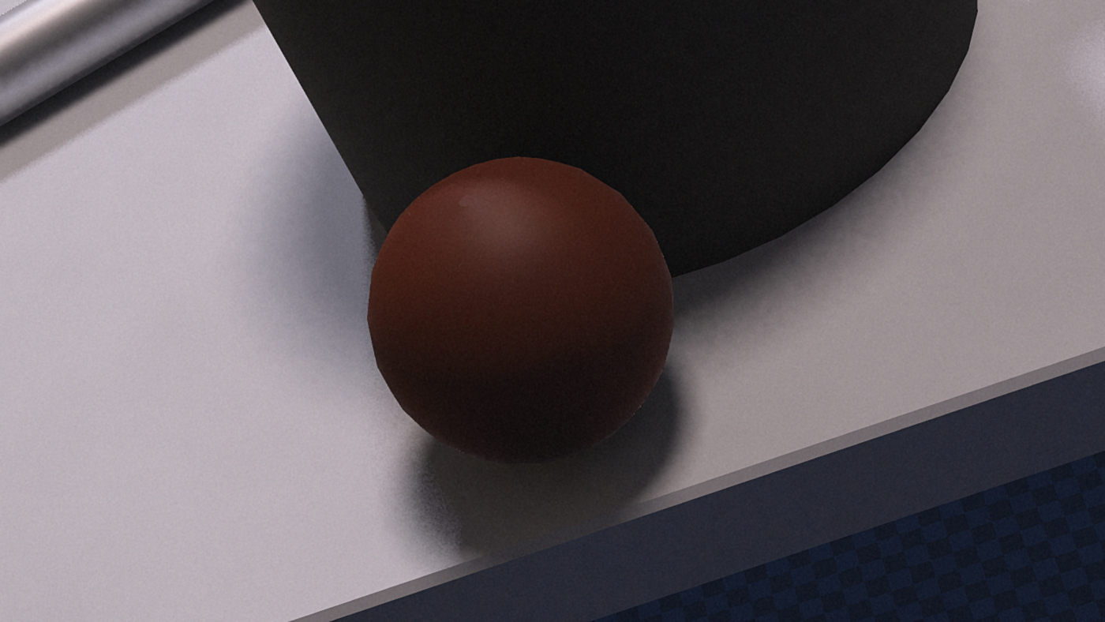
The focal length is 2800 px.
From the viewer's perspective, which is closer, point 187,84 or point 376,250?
point 376,250

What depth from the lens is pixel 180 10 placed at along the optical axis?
2.601 feet

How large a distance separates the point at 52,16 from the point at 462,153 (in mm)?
195

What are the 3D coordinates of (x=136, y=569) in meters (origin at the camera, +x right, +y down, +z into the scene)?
(-0.096, 0.059, 0.645)

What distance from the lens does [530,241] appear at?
58.0cm

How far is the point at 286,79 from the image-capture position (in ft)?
2.509

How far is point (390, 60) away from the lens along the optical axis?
24.40 inches

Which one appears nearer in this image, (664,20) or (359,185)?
(664,20)

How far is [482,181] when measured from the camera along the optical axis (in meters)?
0.593

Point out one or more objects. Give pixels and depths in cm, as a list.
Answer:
- ball (520, 311): 57.7 cm

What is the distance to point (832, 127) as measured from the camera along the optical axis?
0.639m

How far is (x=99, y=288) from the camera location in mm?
726

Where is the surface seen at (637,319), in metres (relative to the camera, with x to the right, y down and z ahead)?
(0.018, 0.002, 0.588)

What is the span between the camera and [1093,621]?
160.9 cm

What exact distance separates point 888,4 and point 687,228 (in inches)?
2.68

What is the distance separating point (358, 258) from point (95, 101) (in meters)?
0.130

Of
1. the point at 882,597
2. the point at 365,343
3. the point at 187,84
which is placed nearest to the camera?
the point at 365,343
